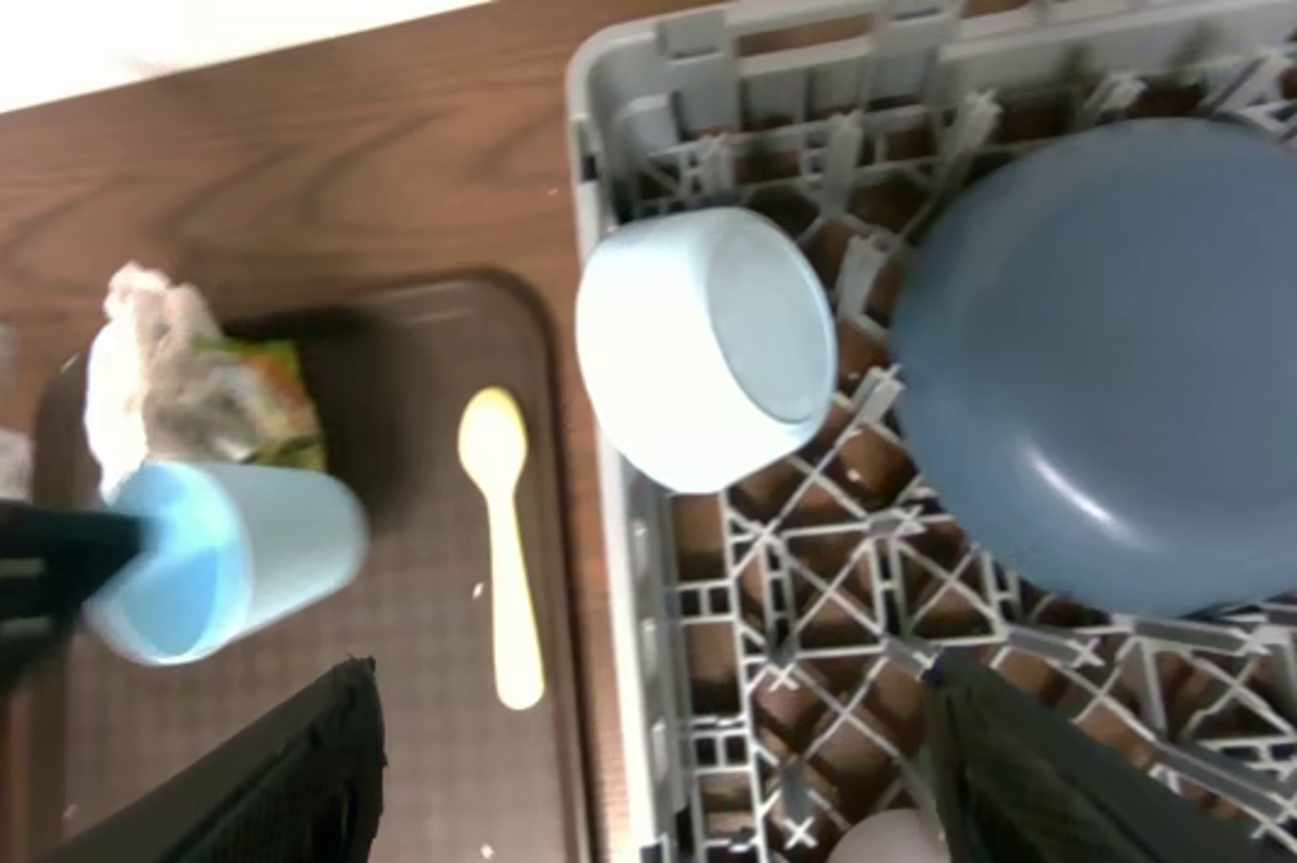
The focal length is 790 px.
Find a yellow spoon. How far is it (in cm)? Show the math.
Position in the image: (491, 437)
Edge pixels: (488, 388), (511, 707)
Size in the image = sqrt((511 - 488)**2 + (707 - 388)**2) = 320 px
Real size ~ 16.0 cm
Depth = focal length * real size / size in the image = 790 * 16.0 / 320 = 39.5 cm
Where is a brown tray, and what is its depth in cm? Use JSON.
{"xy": [405, 349], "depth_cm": 43.0}
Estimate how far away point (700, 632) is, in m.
0.377
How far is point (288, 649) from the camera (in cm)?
41.2
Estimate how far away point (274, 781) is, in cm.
7.2
